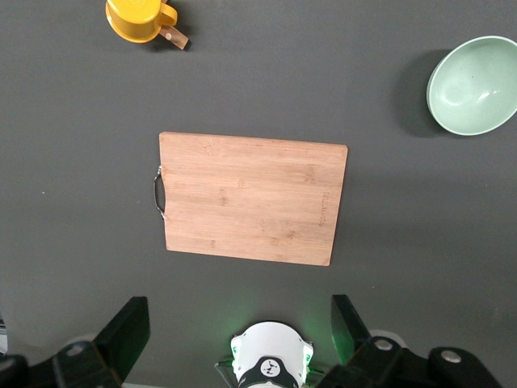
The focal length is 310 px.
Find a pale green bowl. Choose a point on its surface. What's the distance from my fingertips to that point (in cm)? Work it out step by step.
Where the fingertips would meet: at (241, 315), depth ≈ 16.4 cm
Pale green bowl: at (474, 85), depth ≈ 48.7 cm
Forward = object depth - fingertip depth = 48.7 - 16.4 = 32.3 cm
Right of the fingertips ≈ 34.5 cm
Down from the fingertips ≈ -23.8 cm
Total distance = √(forward² + right² + down²) = √(32.3² + 34.5² + (-23.8)²) = 52.9 cm
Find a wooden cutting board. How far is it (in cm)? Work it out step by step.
Position in the image: (252, 198)
Edges: (165, 191), (339, 206)
Apparent span = √((339 - 165)² + (206 - 191)²) = 175 px
Physical span ≈ 32.5 cm
Depth = focal length × physical span / apparent span = 310 × 32.5 / 175 = 57.6 cm
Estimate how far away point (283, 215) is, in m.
0.58
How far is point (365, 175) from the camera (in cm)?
55.7
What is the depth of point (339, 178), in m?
0.55
